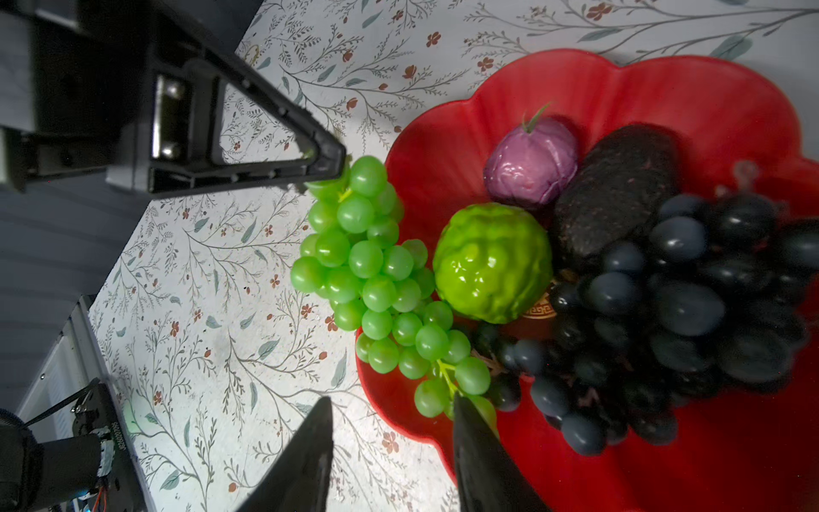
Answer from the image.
Imagine wiping the image blank with a sideways stroke beginning at the left border. Does the dark brown-black oval avocado vanish ahead of the centre point?
no
A person faces the camera. To push the bright green bumpy ball toward the dark brown-black oval avocado, which way should they slide it, their right or left?
left
